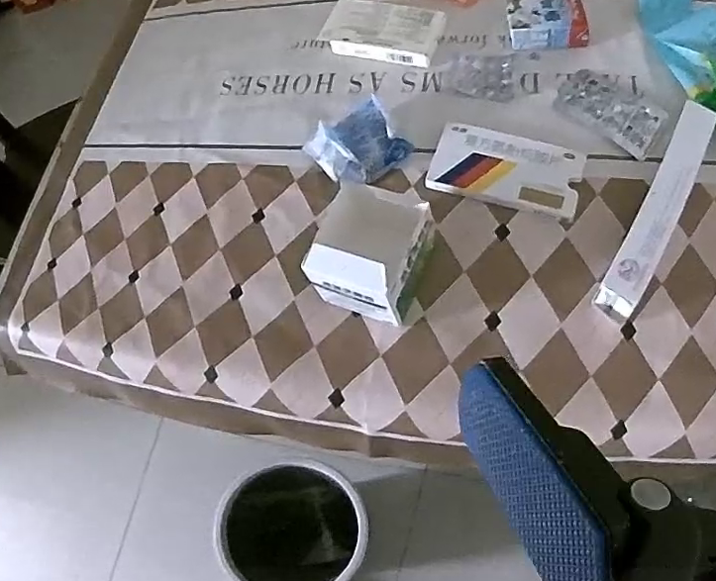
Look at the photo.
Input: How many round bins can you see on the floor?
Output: There is one round bin on the floor.
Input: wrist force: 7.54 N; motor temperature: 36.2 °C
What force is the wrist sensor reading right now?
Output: 7.54 N
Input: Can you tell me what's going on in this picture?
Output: Several small boxes, blister packs and crumpled wrappers are scattered on a table with a patterned cover, with a bin on the tiled floor below and a blue-padded gripper at the lower right.
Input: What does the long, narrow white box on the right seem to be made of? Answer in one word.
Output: Cardboard
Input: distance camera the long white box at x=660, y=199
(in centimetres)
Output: I'd say 50 cm.
